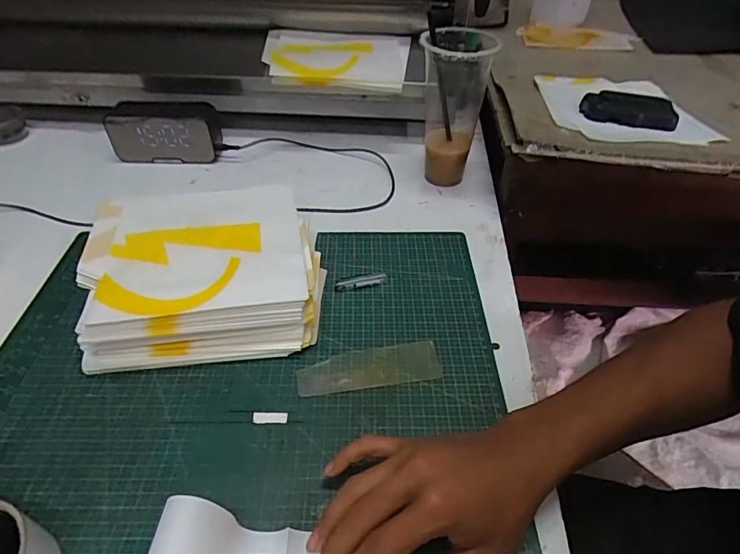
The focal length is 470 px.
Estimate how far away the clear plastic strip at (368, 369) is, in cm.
41.5
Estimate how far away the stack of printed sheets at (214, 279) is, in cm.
45.8
